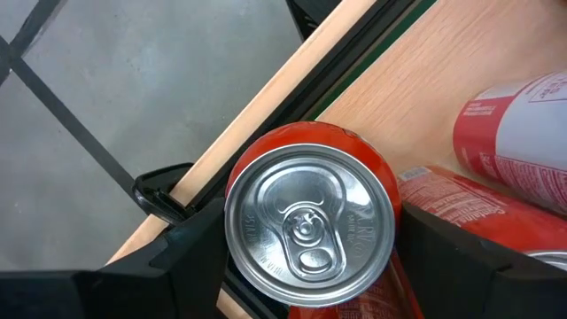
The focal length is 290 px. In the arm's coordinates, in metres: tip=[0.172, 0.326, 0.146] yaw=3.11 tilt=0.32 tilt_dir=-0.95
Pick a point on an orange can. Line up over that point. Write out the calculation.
Orange can: pixel (309, 221)
Where the gripper would land: (312, 212)
Offset right in the picture ≈ 0.002 m
Offset up in the picture ≈ 0.004 m
Picture right, in the arm's axes = (cos(yaw), sin(yaw)) = (cos(3.11), sin(3.11)) = (-1.000, 0.032)
Picture up, in the arm's axes = (-sin(yaw), cos(yaw)) = (-0.032, -1.000)
Move = offset right * picture right + offset up * picture up = 0.002 * (-1.000, 0.032) + 0.004 * (-0.032, -1.000) = (-0.002, -0.004) m
New position = tip + move = (0.172, 0.326) + (-0.002, -0.004) = (0.170, 0.322) m
Distance to move = sqrt((-0.002)^2 + (-0.004)^2) = 0.004 m
Lined up already (within 0.02 m)? 0.004 < 0.02, so yes
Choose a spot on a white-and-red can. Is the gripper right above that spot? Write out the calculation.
White-and-red can: pixel (513, 133)
Where the gripper would land: (312, 212)
Offset right in the picture ≈ 0.085 m
Offset up in the picture ≈ 0.030 m
Picture right, in the arm's axes = (cos(yaw), sin(yaw)) = (cos(3.11), sin(3.11)) = (-1.000, 0.032)
Picture up, in the arm's axes = (-sin(yaw), cos(yaw)) = (-0.032, -1.000)
Move = offset right * picture right + offset up * picture up = 0.085 * (-1.000, 0.032) + 0.030 * (-0.032, -1.000) = (-0.086, -0.027) m
New position = tip + move = (0.172, 0.326) + (-0.086, -0.027) = (0.086, 0.299) m
Distance to move = sqrt((-0.086)^2 + (-0.027)^2) = 0.090 m
Lined up (within 0.02 m)? 0.090 >= 0.02, so no
